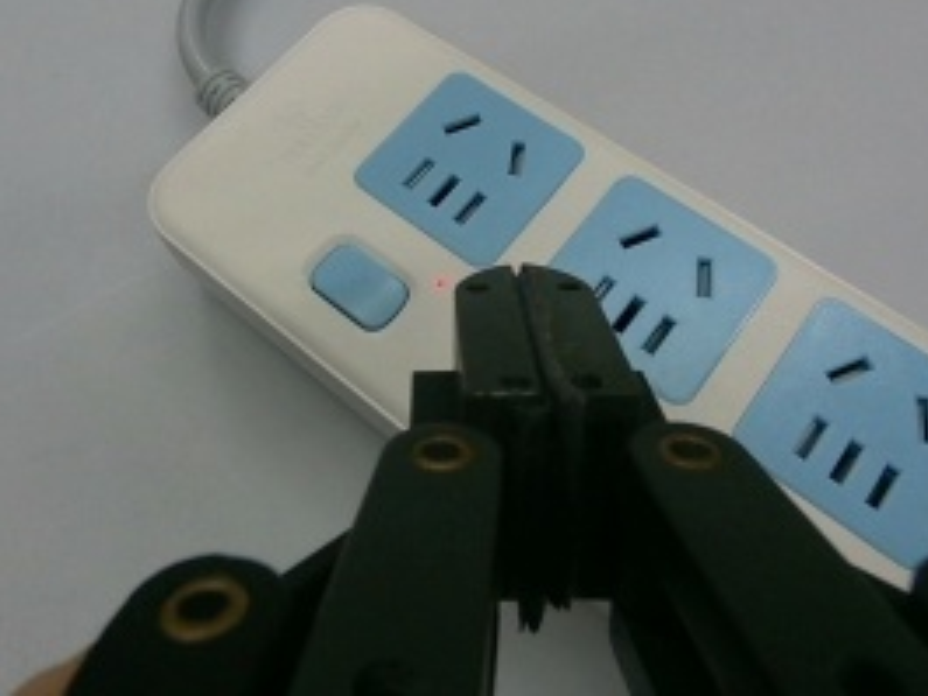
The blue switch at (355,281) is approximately 11 mm in width.
